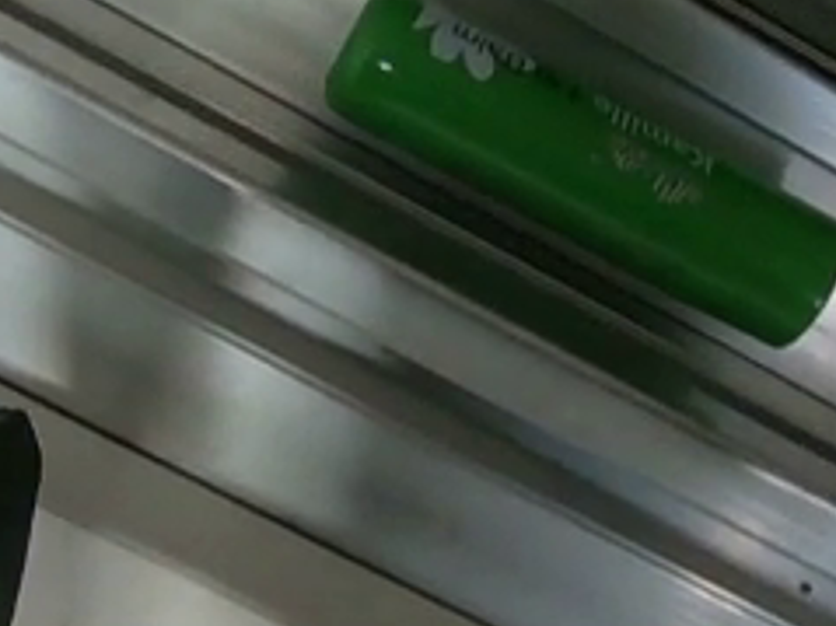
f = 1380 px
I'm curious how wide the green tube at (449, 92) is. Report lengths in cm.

1.7cm.

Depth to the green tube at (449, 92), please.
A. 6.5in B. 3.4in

A. 6.5in

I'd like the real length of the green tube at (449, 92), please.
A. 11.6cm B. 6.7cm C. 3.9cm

B. 6.7cm

